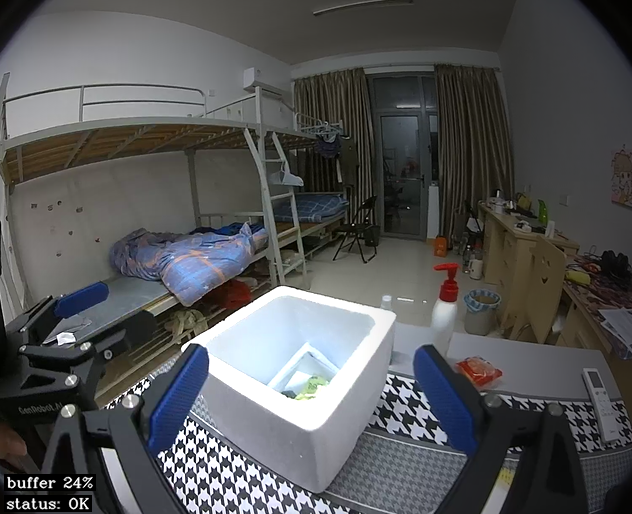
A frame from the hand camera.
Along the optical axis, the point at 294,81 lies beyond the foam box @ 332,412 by 11.4 ft.
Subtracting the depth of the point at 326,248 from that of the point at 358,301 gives -4.6 ft.
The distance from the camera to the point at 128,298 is 4.1 ft.
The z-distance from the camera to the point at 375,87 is 10.7 ft.
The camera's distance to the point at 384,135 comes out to 11.5 ft.
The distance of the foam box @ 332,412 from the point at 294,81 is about 15.3 ft.
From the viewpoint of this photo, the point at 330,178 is 12.7 ft away.
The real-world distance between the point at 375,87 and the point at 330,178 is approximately 5.5 ft.
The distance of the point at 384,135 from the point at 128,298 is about 12.3 ft.
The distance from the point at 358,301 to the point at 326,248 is 4.9 ft.
